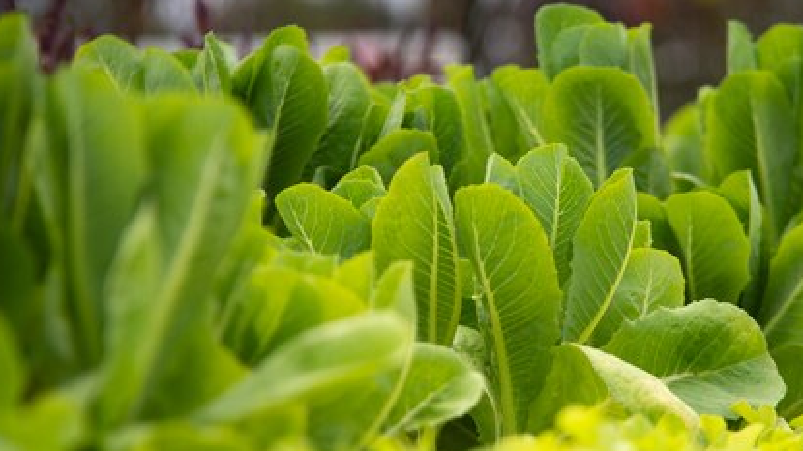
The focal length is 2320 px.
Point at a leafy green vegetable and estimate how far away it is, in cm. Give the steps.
Pixel: (509, 295)
Edges: (492, 184), (523, 428)
Size in the image = sqrt((523 - 492)^2 + (428 - 184)^2) = 246 px
Physical size: about 15.3 cm
Distance = focal length * physical size / size in the image = 2320 * 15.3 / 246 = 144.3 cm
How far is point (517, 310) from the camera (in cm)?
145.6
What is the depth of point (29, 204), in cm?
119.2
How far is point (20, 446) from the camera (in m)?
1.031
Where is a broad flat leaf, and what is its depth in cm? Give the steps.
Pixel: (173, 240)
Edges: (115, 422), (219, 101)
Size in the image = sqrt((219 - 115)^2 + (422 - 101)^2) = 337 px
Physical size: about 16.7 cm
Distance = focal length * physical size / size in the image = 2320 * 16.7 / 337 = 115.0 cm
